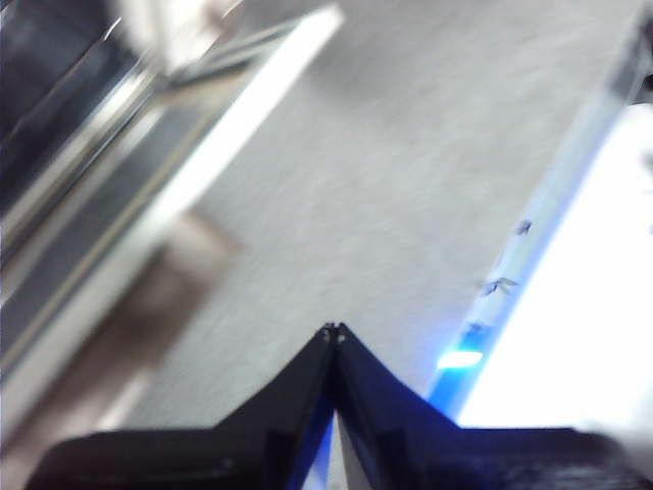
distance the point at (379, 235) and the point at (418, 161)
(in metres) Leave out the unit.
0.073
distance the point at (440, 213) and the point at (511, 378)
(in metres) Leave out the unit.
0.139
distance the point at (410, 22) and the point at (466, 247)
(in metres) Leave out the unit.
0.199
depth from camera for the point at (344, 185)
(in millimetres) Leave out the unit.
358
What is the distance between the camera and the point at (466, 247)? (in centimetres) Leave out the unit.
37.3
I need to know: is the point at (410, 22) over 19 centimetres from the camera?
Yes.
